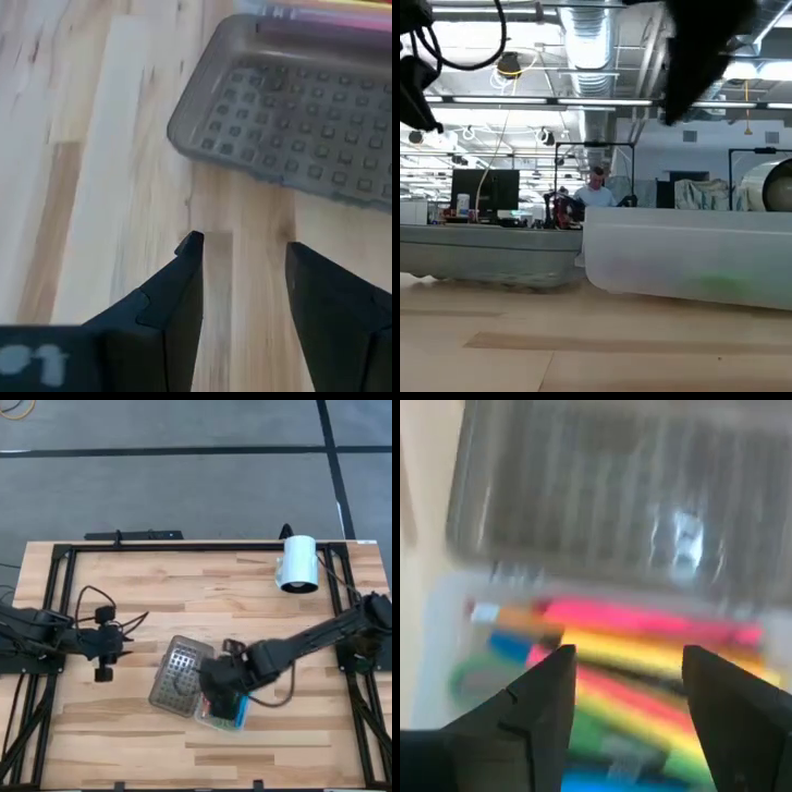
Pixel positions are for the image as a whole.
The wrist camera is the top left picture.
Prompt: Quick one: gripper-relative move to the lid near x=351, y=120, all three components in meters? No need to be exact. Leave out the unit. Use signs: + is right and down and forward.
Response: [0.09, -0.02, 0.18]

